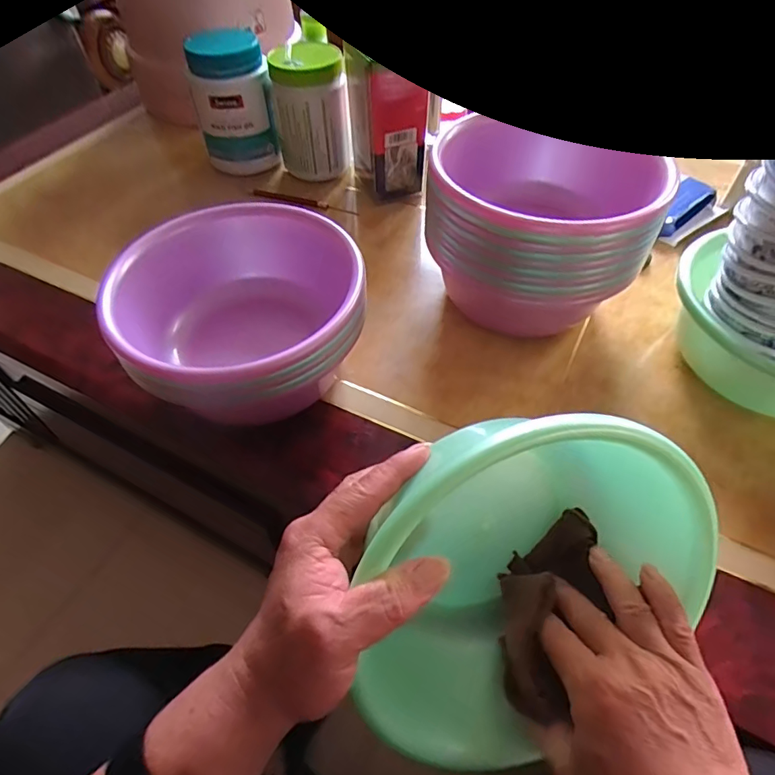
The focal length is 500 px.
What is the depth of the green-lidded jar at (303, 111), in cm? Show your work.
Edges: (302, 40), (320, 182)
Actual size ≈ 20.7 cm
Size in the image = √((320 - 302)² + (182 - 40)²) = 143 px
Distance = focal length · actual size / size in the image = 500 · 20.7 / 143 = 72.4 cm
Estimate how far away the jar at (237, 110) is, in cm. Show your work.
Edges: (219, 28), (245, 175)
Actual size ≈ 22.0 cm
Size in the image = √((245 - 219)² + (175 - 28)²) = 149 px
Distance = focal length · actual size / size in the image = 500 · 22.0 / 149 = 73.8 cm
